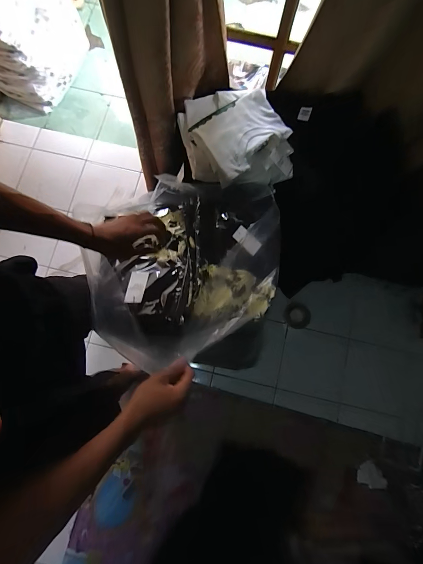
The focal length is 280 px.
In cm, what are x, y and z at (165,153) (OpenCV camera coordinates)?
(-16.9, -47.2, 102.5)

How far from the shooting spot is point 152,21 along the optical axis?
67.3 cm

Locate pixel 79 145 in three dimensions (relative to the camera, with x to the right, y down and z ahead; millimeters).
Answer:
(-729, -755, 1539)

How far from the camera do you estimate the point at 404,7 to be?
602 mm

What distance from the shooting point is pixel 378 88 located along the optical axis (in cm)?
76.5

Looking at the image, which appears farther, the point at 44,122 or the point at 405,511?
the point at 44,122

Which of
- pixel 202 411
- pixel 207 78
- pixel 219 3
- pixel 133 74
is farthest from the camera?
pixel 202 411

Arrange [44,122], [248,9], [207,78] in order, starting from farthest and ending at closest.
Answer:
[248,9] → [44,122] → [207,78]

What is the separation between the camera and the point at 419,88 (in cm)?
75.8

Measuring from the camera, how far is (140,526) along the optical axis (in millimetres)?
1213

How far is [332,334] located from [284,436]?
1.758 feet

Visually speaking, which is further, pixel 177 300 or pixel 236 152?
pixel 236 152

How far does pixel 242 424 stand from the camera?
4.536 ft

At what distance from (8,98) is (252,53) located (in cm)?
135.2

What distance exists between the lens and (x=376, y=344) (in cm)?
131.6

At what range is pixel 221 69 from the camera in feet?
2.803

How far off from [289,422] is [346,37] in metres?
1.439

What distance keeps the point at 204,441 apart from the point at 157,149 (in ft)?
4.278

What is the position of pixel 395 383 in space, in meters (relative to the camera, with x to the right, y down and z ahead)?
(0.875, 0.481, 1.329)

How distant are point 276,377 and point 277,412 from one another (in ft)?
0.731

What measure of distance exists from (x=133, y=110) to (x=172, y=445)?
54.73 inches

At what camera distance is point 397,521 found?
1.268 metres

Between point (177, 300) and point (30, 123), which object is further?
point (30, 123)
